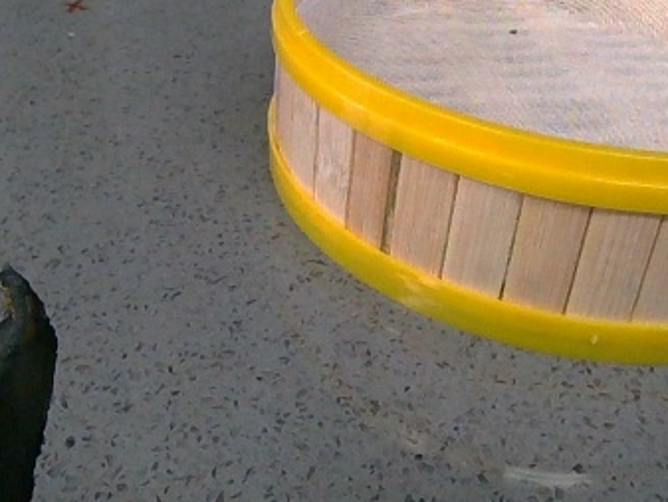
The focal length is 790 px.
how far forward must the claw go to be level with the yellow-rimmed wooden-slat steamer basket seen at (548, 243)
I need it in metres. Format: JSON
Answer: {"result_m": 0.091}
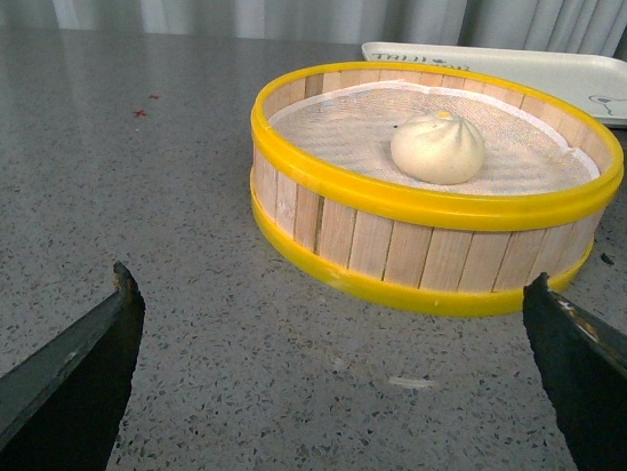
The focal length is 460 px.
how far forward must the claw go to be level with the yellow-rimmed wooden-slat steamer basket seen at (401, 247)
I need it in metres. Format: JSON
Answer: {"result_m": 0.092}
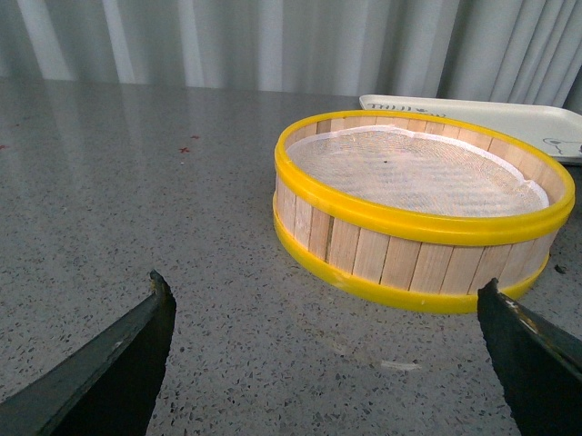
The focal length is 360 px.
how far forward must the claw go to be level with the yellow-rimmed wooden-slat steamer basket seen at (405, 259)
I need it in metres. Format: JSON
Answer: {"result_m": 0.091}
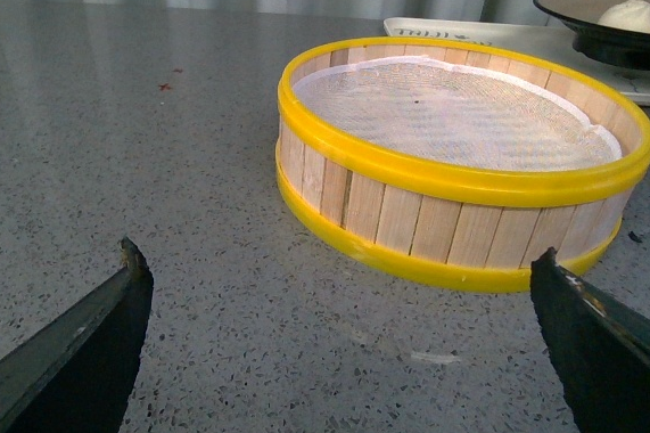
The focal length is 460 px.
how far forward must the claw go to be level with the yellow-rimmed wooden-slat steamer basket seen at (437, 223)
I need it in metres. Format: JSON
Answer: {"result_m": 0.091}
